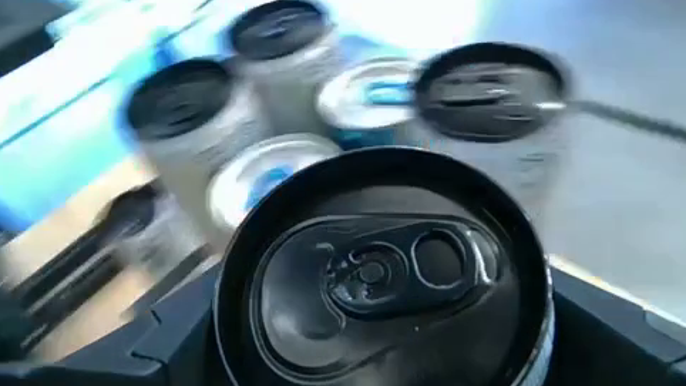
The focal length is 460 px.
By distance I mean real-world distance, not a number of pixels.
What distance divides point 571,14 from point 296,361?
2.49m

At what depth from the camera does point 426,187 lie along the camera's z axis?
8.8 cm

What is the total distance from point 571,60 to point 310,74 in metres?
2.04

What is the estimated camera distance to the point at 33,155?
223.3 centimetres

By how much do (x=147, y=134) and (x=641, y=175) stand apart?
1.66 meters

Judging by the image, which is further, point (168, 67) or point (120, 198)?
point (120, 198)

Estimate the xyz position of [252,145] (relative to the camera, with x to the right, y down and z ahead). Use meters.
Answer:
(-0.039, -0.020, 0.199)

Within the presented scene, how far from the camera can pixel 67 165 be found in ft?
6.97

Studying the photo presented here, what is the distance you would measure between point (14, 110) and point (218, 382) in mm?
3026

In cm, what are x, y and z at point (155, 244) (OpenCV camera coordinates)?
(-15.0, 4.1, 37.2)

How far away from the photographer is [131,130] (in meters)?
0.19

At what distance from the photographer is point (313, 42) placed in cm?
20.7

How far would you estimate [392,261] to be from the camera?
0.08 m

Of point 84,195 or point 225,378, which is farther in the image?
point 84,195

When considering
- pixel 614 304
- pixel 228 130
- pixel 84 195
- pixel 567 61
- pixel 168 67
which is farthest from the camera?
pixel 567 61

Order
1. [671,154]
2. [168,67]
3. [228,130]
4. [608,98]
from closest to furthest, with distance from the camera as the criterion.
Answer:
[228,130] → [168,67] → [671,154] → [608,98]

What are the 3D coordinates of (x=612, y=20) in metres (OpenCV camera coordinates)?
(1.220, -0.780, 2.054)

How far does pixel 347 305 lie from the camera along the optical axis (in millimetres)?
76

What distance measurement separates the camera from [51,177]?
6.859 feet

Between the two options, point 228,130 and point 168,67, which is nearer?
point 228,130

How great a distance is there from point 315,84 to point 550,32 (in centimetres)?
221.7

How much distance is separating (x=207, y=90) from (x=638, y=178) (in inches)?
64.29

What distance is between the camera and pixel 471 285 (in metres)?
0.07
